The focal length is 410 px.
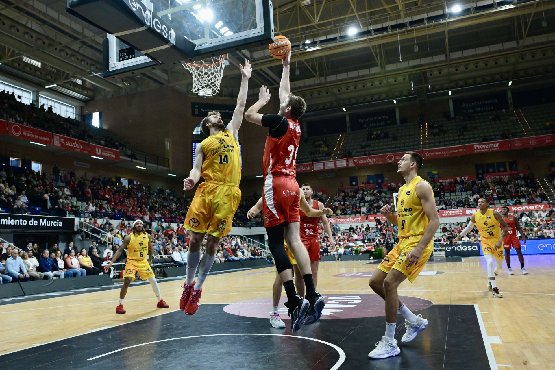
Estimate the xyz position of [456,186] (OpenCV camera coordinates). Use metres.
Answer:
(13.88, 0.12, 31.47)

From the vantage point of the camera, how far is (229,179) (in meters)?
4.64

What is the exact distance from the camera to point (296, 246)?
13.1ft

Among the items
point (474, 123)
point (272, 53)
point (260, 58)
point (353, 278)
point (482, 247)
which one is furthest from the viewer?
point (474, 123)

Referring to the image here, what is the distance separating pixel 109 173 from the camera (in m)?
29.0

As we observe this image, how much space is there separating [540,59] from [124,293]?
108 ft

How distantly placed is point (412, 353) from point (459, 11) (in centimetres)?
2026

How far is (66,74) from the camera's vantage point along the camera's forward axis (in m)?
27.5

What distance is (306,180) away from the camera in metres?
37.8

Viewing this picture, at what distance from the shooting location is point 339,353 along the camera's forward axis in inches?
155

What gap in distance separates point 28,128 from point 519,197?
30373 millimetres

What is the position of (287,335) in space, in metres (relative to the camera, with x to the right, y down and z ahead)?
(0.11, 1.78, 4.81)

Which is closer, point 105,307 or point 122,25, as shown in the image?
point 122,25

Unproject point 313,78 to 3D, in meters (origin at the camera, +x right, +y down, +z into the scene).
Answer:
(2.77, -8.25, 31.45)

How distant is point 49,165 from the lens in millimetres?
25594

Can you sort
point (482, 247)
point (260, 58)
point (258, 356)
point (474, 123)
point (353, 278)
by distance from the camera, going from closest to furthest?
point (258, 356) < point (482, 247) < point (353, 278) < point (260, 58) < point (474, 123)

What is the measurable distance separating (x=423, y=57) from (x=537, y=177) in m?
12.8

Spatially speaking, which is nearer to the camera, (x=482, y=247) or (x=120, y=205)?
(x=482, y=247)

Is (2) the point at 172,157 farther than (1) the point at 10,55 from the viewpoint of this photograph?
Yes

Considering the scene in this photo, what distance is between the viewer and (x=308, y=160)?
115 feet

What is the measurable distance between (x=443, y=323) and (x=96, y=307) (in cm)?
660

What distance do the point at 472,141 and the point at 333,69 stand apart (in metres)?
11.9

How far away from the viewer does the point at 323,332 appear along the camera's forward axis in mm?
4887
